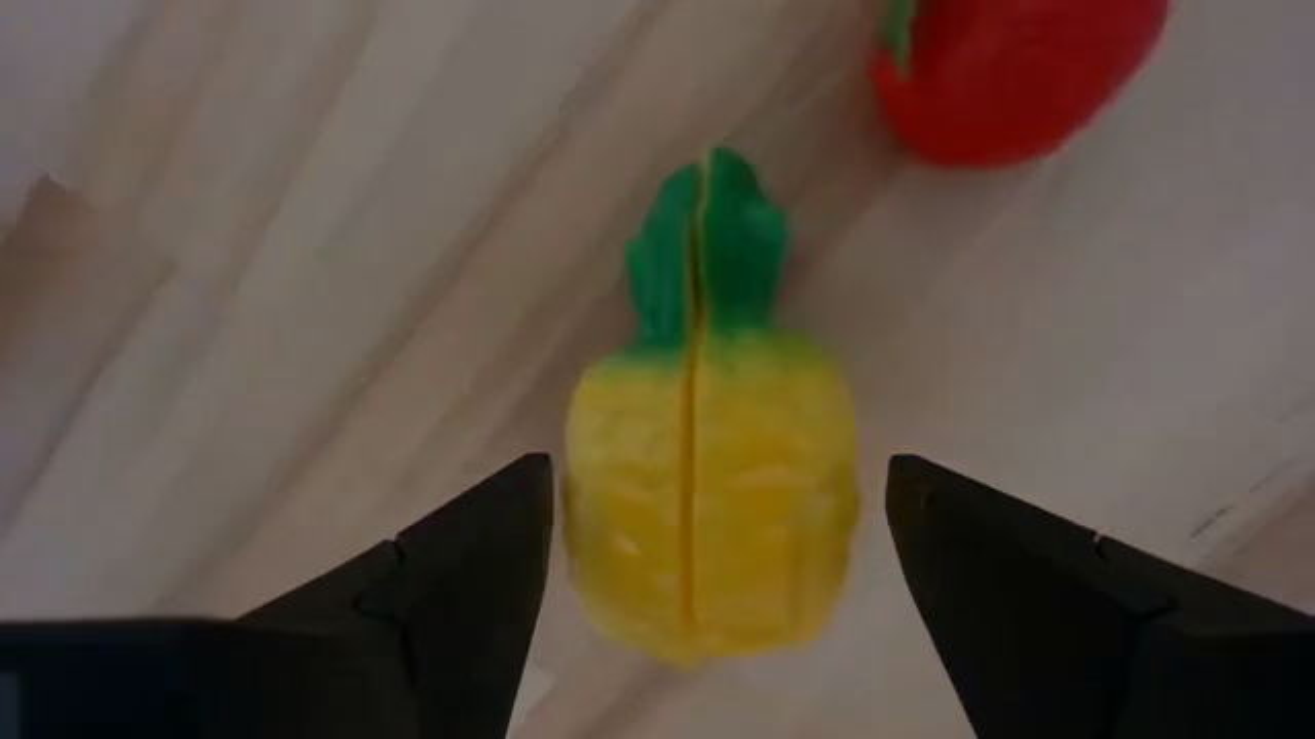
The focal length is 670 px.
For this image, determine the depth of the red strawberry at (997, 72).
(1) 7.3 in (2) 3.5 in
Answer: (2)
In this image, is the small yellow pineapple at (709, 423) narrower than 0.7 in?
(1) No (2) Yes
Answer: (1)
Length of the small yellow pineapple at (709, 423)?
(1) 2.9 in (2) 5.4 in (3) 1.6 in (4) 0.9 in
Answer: (1)
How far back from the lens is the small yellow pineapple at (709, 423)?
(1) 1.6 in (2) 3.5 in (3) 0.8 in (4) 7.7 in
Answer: (2)
